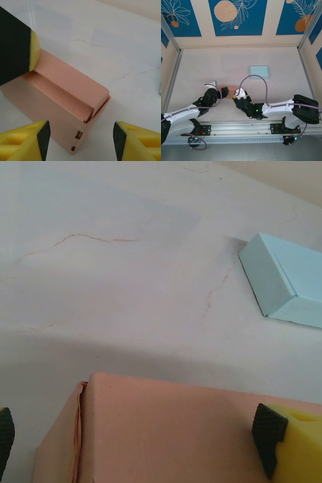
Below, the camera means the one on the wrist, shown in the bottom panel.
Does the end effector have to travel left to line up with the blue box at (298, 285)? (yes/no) no
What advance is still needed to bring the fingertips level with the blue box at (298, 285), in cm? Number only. 21.2
